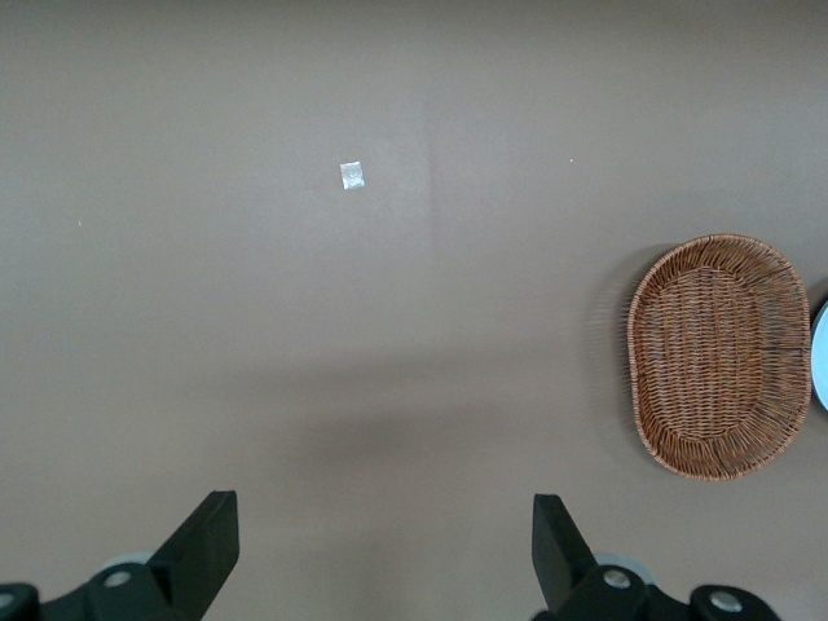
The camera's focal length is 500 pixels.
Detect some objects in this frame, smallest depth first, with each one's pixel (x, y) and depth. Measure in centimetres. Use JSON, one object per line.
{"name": "small silver square", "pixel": [352, 175], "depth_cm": 58.3}
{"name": "brown wicker basket", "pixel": [718, 327], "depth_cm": 62.5}

